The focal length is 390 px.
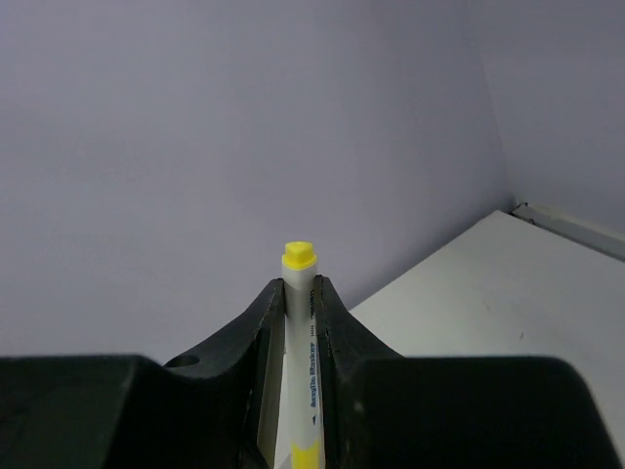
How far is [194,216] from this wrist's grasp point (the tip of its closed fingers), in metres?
0.316

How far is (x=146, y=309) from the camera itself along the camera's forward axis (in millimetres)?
458

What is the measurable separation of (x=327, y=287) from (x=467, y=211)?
1.586 feet

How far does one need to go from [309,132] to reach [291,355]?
12.99 inches

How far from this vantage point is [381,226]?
522 millimetres

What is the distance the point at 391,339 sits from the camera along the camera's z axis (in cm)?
46.0

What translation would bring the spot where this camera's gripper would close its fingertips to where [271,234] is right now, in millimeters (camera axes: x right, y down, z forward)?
(-47, -22, 325)

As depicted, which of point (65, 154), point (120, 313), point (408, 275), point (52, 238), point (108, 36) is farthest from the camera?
point (408, 275)

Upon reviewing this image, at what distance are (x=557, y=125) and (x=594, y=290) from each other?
0.189 metres

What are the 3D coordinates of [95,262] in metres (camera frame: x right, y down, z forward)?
(-0.239, 0.027, 0.418)

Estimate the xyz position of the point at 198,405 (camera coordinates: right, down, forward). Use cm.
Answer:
(-1.4, 2.0, 4.7)

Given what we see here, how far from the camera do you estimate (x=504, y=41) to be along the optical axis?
1.408 ft

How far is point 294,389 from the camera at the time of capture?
160mm

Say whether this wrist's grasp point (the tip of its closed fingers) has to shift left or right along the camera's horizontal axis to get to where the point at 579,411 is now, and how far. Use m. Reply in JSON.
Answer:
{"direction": "right", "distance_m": 0.026}

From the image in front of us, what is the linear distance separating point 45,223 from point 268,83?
0.269 metres

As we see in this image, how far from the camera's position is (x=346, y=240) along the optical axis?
51.2cm

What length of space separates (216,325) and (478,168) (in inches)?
16.33

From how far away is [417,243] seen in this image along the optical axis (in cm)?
55.2

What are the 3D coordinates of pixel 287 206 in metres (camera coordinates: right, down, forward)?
(-0.032, -0.037, 0.467)

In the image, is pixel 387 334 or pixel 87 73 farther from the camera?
pixel 387 334

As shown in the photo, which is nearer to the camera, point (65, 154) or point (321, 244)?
point (65, 154)

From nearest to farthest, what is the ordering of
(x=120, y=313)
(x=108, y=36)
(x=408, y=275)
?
1. (x=108, y=36)
2. (x=120, y=313)
3. (x=408, y=275)

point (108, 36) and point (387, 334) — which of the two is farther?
point (387, 334)

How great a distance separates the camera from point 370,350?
8.0 cm

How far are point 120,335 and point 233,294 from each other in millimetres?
142

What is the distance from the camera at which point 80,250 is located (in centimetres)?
40.9

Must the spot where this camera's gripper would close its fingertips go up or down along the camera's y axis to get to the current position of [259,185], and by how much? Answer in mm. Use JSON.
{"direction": "up", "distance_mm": 79}
